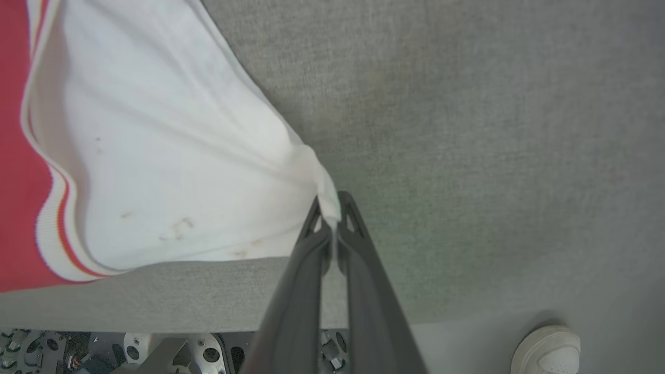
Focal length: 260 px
<question>What's the camera's distance to pixel (348, 45)? In centimetres, please. Roughly is fine. Write numbers in words.</question>
<answer>Eleven centimetres.</answer>
<question>What's the camera's distance to pixel (433, 99)? In centimetres, please. Roughly is fine. Write numbers in words.</question>
<answer>Twelve centimetres.</answer>
<question>What's the camera's distance to pixel (377, 219)? In centimetres, please. Roughly is fine. Write numbers in words.</question>
<answer>Thirteen centimetres.</answer>
<question>What's the camera's distance to pixel (379, 208)? In centimetres, please. Roughly is fine. Write numbers in words.</question>
<answer>Thirteen centimetres.</answer>
